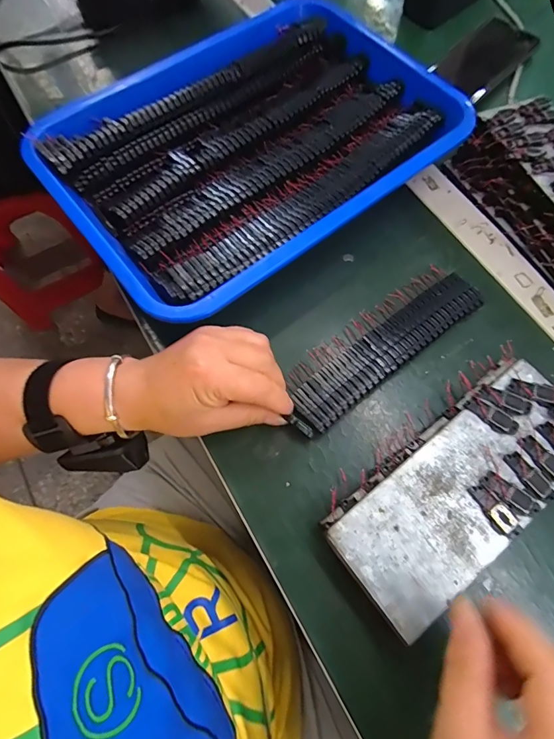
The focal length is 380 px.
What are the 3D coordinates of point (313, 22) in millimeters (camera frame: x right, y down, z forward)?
(42, -368, 405)

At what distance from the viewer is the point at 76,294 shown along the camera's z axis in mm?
1169

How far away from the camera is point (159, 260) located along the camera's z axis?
33.3 cm

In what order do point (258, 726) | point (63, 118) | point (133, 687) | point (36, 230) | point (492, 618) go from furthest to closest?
point (36, 230) > point (63, 118) > point (258, 726) > point (133, 687) > point (492, 618)

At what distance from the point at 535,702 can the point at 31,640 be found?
0.739 ft

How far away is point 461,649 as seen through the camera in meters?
0.171

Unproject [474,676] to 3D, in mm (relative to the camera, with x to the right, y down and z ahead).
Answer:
(89, 137, 161)

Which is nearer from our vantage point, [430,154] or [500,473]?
[500,473]

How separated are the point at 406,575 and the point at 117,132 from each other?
0.428m

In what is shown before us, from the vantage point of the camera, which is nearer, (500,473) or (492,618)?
(492,618)

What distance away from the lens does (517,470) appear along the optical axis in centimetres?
24.6

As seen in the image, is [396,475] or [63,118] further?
[63,118]

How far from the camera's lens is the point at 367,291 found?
0.337 metres

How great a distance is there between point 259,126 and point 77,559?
1.275ft

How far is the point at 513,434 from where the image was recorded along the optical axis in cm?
25.6

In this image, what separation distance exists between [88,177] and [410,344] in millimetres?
326

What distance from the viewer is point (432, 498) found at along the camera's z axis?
0.245m

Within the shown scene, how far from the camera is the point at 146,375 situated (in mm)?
265

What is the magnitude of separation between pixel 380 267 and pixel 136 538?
322 mm

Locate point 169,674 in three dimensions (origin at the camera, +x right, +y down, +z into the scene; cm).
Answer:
(-6.0, 17.5, 22.0)

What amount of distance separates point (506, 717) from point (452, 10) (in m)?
0.694

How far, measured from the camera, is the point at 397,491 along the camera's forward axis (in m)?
0.249

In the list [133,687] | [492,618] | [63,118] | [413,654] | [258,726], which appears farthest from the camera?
[63,118]
